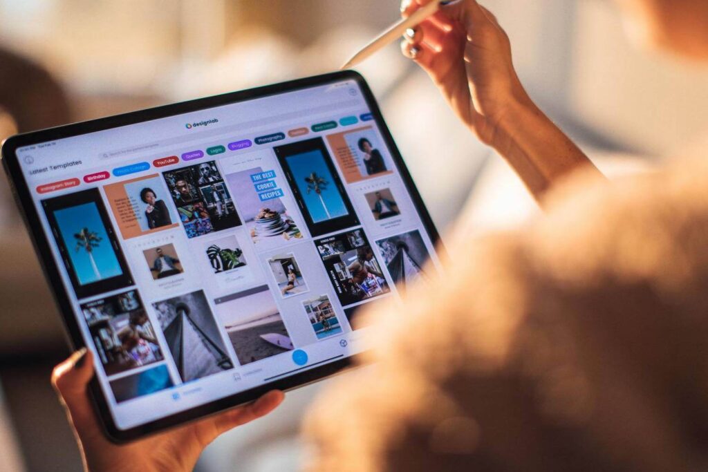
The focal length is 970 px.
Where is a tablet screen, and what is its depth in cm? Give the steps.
Location: (226, 241)
Edge pixels: (64, 287), (407, 193)
Apparent size = √((407 − 64)² + (287 − 193)²) = 356 px
Real size ≈ 25.0 cm
Depth = focal length × real size ÷ apparent size = 970 × 25.0 ÷ 356 = 68.1 cm
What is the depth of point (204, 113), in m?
0.709
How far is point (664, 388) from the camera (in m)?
0.399
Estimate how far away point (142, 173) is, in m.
0.684
